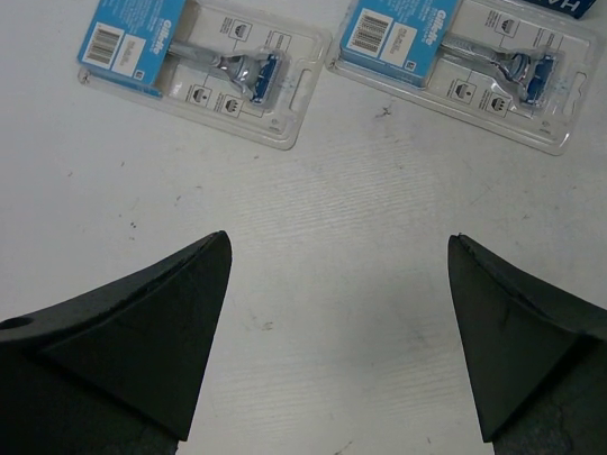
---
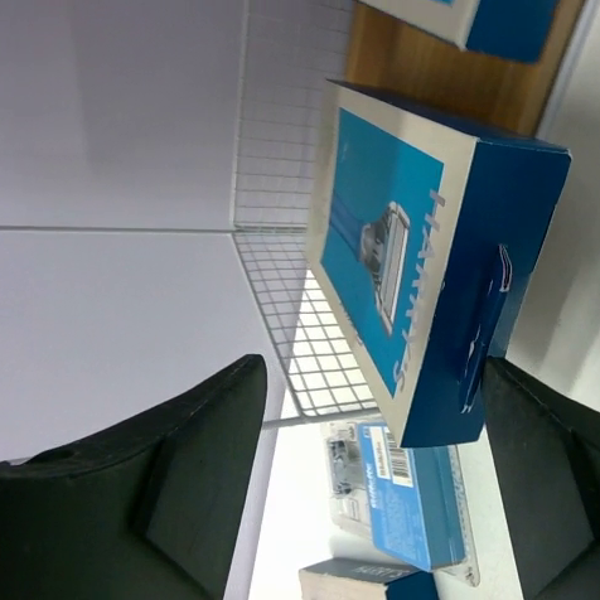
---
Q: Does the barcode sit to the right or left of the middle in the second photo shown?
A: Right.
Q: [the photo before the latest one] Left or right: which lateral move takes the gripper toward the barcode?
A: Left.
